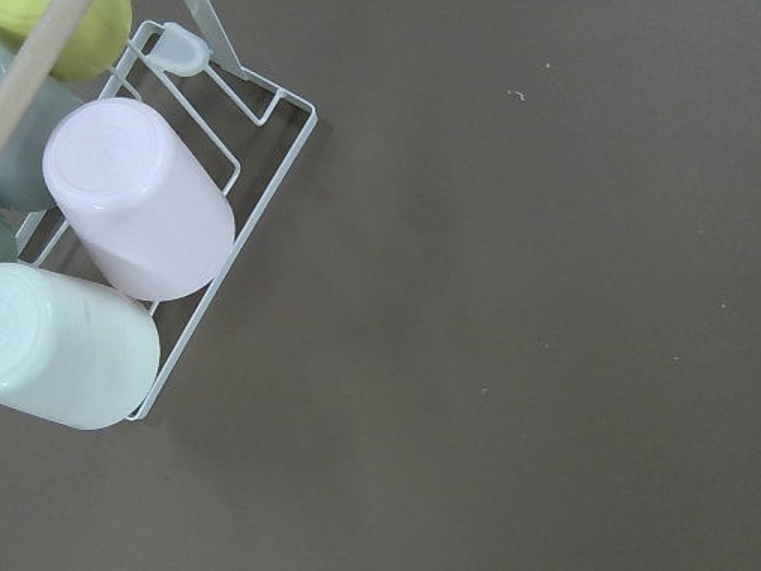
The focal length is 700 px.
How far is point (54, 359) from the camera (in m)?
0.286
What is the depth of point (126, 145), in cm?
28.8
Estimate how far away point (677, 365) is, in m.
0.410
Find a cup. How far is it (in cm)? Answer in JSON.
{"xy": [56, 347], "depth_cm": 28.5}
